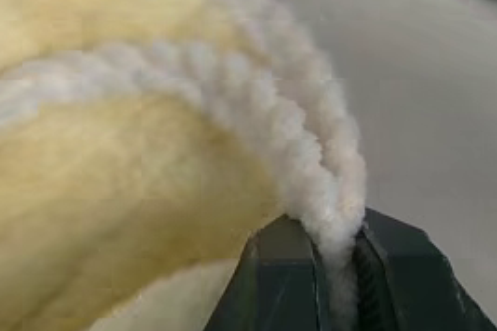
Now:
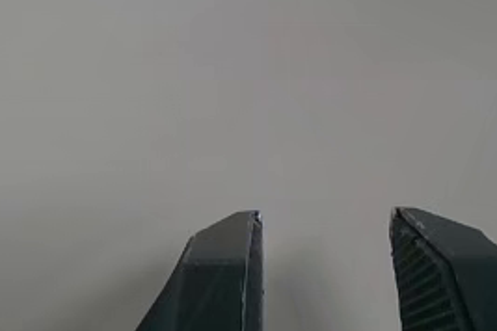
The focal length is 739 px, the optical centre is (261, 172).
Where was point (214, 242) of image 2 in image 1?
on the gripper
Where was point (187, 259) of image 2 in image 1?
on the gripper
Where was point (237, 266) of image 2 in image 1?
on the gripper
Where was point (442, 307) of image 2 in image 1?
on the gripper
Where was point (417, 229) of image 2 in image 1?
on the gripper
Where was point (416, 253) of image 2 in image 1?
on the gripper
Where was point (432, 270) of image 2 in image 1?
on the gripper
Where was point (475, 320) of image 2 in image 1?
on the gripper
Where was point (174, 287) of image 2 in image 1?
on the gripper
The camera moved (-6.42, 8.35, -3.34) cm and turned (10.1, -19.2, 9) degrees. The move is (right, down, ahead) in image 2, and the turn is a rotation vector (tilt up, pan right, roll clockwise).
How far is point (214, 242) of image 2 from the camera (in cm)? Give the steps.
In image 1: it moves with the camera, so can't triangulate
Estimated depth ≈ 8.7 cm
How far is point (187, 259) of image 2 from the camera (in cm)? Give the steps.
In image 1: it moves with the camera, so can't triangulate
Estimated depth ≈ 8.1 cm
